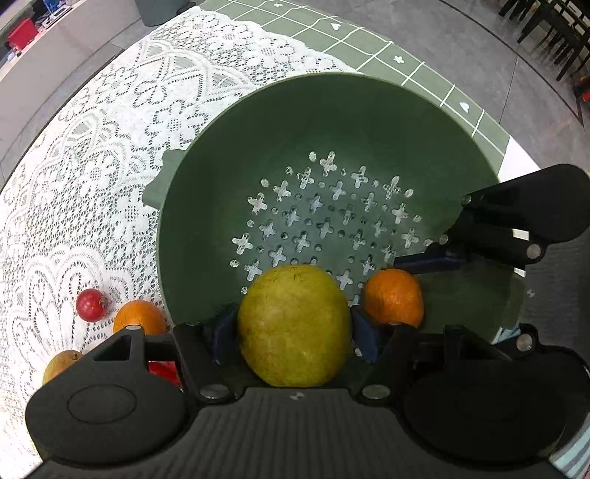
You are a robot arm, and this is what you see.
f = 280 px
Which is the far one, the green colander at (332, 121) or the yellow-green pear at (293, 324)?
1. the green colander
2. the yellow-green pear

1.

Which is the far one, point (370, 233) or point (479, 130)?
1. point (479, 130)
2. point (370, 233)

1.

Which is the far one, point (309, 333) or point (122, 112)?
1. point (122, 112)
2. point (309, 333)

1.

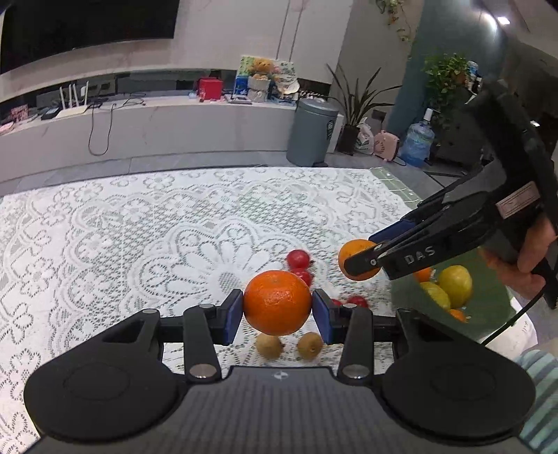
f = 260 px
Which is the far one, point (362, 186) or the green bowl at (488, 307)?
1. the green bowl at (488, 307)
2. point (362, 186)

2.

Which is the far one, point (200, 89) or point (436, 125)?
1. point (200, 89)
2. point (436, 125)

2.

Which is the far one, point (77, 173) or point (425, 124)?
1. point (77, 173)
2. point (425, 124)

2.

